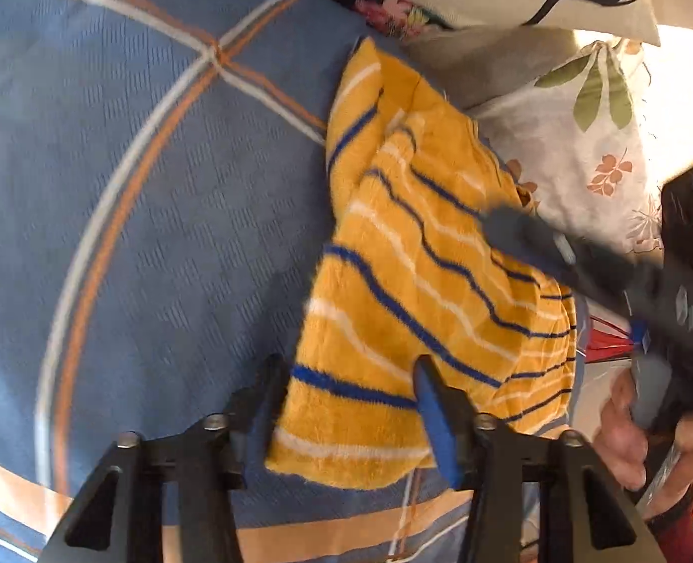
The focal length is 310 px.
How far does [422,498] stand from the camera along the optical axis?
157 mm

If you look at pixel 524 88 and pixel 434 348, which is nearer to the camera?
pixel 434 348

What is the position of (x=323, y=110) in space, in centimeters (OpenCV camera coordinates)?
(-1.3, -9.2, 14.8)

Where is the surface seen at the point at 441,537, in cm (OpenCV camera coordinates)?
(7.1, 19.4, 16.7)

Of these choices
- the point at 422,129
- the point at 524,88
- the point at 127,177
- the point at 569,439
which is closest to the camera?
the point at 569,439

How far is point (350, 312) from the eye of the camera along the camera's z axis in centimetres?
10.9

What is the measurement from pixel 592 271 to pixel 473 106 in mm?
300

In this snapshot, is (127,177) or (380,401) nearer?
(127,177)

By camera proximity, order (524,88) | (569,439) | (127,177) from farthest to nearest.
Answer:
(524,88), (127,177), (569,439)

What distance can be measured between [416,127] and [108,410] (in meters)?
0.192

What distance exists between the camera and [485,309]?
0.576 feet

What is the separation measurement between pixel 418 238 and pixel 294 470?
0.367 feet

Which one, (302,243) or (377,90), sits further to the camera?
(377,90)

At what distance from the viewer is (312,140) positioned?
141 mm

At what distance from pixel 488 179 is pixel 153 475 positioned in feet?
0.954

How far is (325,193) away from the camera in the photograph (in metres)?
0.143

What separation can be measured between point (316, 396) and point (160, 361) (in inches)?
2.16

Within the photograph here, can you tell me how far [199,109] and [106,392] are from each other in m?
0.113

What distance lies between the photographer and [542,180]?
345mm

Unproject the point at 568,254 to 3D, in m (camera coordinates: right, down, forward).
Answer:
(0.086, -0.011, 0.097)

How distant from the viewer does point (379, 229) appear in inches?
4.73

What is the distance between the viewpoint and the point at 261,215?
12.0cm

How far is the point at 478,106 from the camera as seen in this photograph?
299 mm
